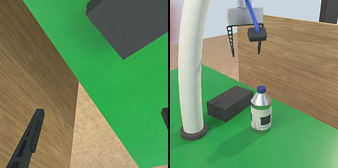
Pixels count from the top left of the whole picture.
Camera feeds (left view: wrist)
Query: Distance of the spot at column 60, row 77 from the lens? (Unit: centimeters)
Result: 104.7 centimeters.
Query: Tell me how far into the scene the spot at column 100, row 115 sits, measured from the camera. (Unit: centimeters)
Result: 174.2 centimeters.
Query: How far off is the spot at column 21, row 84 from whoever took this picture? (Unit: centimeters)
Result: 70.6 centimeters.
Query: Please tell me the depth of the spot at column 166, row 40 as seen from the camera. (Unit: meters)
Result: 0.314 meters.
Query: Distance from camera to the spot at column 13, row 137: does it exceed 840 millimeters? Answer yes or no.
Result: No.
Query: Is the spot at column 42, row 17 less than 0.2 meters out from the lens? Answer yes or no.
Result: No.
